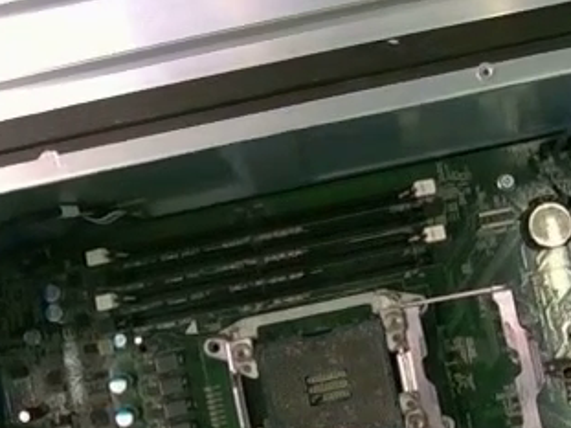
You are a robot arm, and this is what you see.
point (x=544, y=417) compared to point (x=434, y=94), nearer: point (x=434, y=94)
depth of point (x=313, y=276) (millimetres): 331
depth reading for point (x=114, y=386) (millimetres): 322
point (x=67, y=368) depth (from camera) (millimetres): 331
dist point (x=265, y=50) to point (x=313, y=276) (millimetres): 118
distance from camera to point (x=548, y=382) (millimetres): 323
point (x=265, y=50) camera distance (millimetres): 368
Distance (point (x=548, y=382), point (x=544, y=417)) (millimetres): 16
